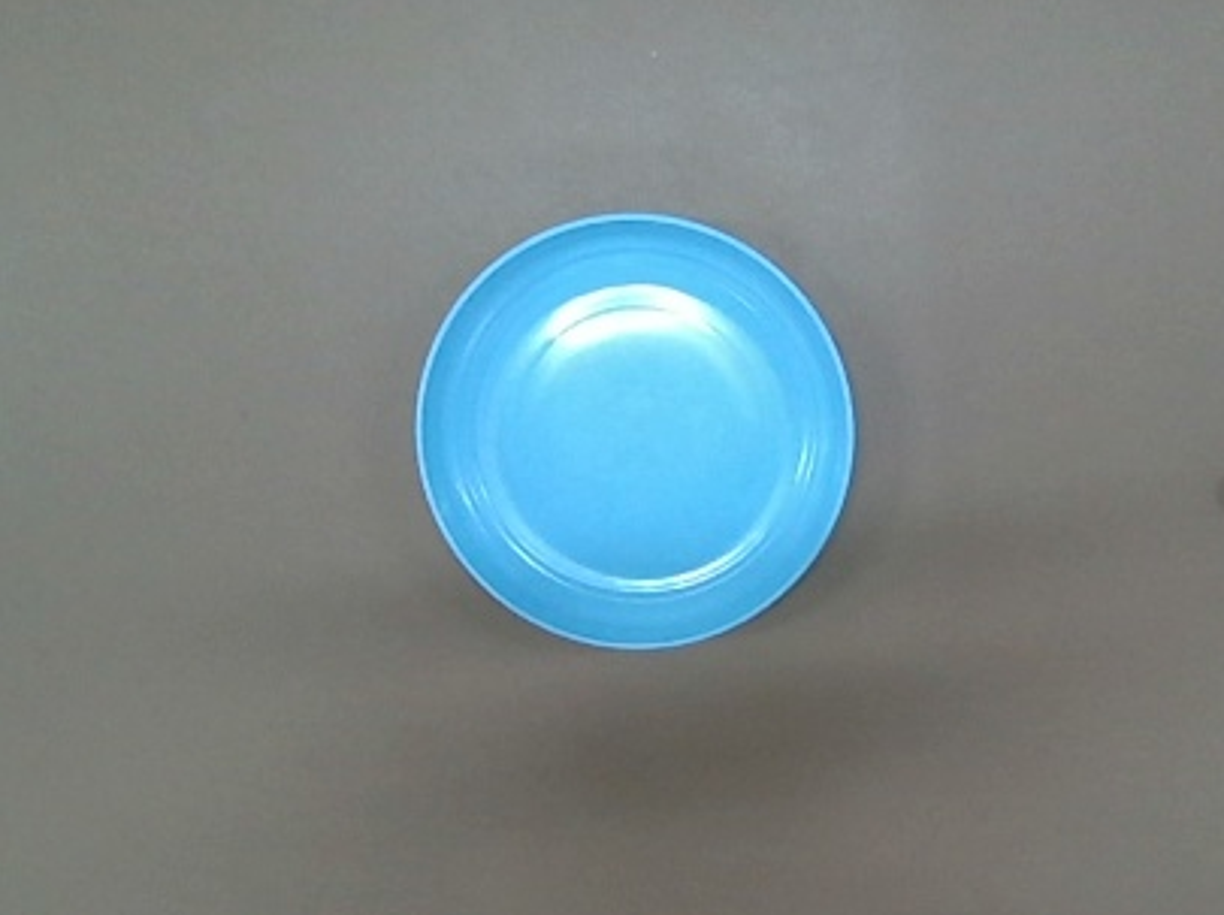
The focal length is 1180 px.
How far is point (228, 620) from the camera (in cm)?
56.5
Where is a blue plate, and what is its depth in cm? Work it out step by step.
Position in the image: (639, 421)
Endpoints: (418, 431), (853, 431)
Size in pixels = 853 - 418 = 435 px
Physical size ~ 19.7 cm
Depth = focal length * physical size / size in pixels = 1180 * 19.7 / 435 = 53.4 cm
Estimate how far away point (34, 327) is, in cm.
53.8
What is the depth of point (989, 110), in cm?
53.1
